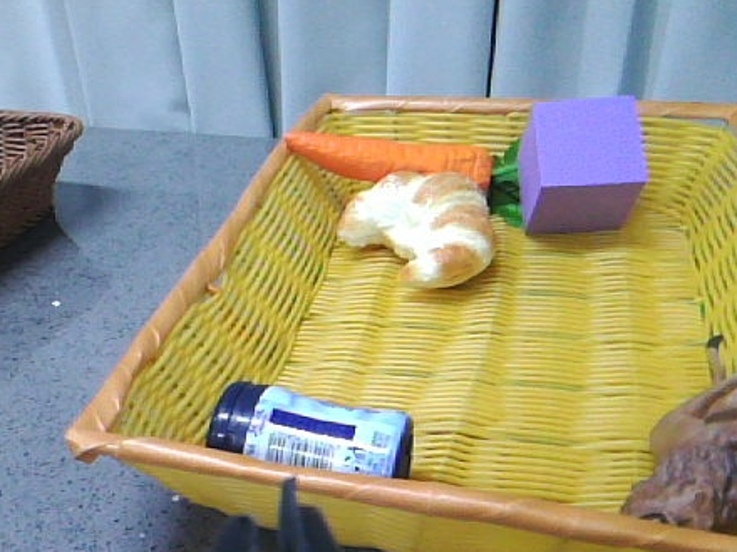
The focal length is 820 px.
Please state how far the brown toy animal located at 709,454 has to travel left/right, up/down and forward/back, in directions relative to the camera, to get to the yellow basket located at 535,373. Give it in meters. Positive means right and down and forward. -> (-0.026, -0.026, 0.113)
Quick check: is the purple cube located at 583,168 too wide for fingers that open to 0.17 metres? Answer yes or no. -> no
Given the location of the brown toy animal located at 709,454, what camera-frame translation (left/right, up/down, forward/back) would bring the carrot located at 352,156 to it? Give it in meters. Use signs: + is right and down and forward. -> (0.106, 0.163, -0.222)
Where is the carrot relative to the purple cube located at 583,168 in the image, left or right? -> left
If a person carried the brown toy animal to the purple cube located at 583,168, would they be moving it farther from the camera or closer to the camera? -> farther
